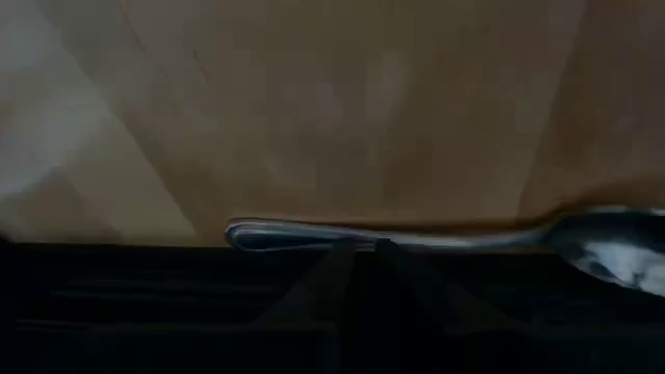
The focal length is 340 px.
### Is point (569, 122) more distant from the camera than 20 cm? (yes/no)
No.

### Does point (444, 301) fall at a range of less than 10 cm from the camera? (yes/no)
Yes.

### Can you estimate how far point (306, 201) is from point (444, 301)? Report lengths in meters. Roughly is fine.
Roughly 0.06 m.

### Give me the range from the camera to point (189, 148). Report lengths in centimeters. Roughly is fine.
Roughly 10 cm.

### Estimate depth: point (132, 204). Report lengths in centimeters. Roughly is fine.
Roughly 12 cm.

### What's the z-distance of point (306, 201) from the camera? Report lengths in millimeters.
Roughly 110 mm.

